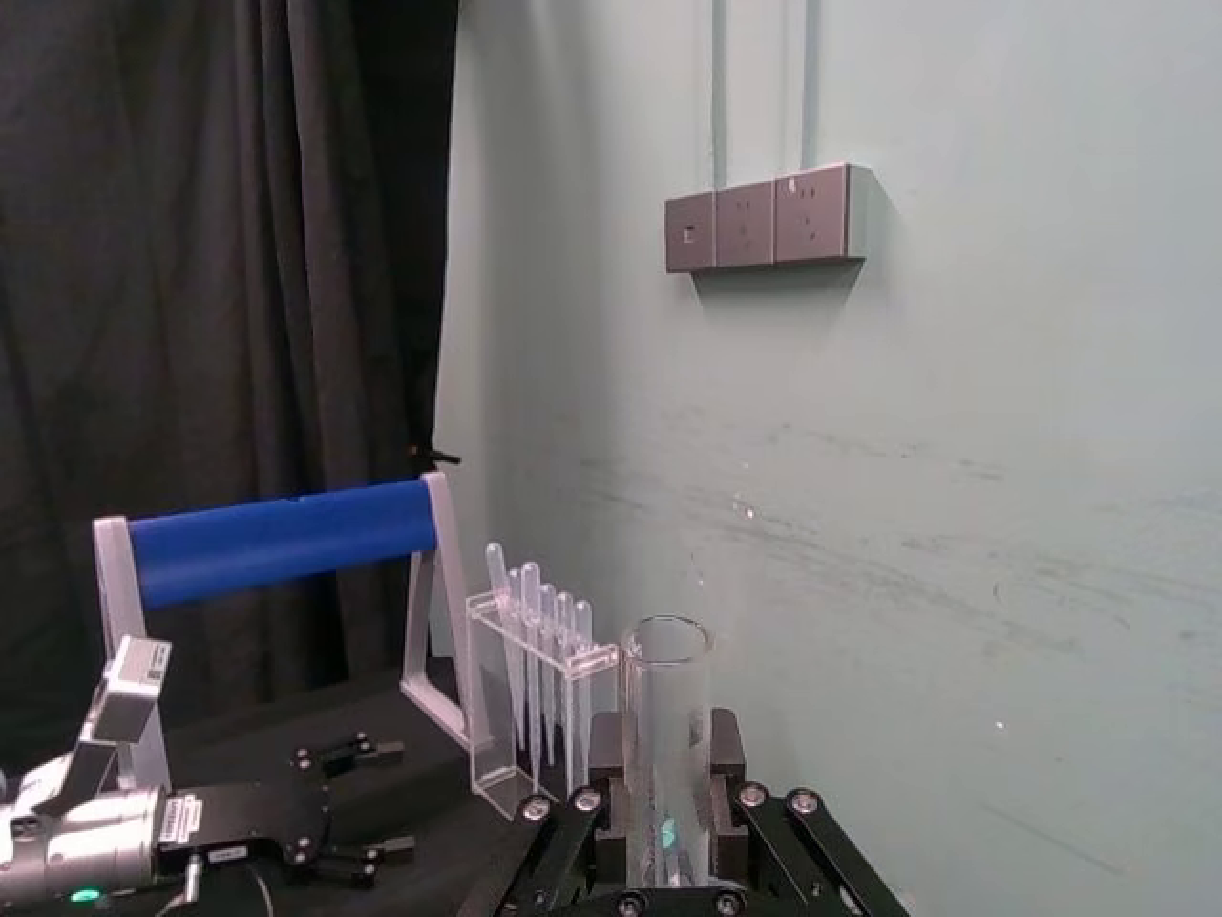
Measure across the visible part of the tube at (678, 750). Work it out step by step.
Actual span ≈ 1.7 cm
Edge pixels: (623, 751), (709, 750)
Apparent span = sqrt((709 - 623)^2 + (751 - 750)^2) = 86 px
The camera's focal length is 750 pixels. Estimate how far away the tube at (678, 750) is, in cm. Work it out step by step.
Distance from the camera = focal length * actual span / apparent span = 750 * 1.7 / 86 = 14.8 cm
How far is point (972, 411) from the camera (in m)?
0.67
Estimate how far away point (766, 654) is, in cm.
91.8
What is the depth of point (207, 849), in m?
0.45
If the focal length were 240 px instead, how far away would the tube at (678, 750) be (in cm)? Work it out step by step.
Distance from the camera = focal length * actual span / apparent span = 240 * 1.7 / 86 = 4.7 cm
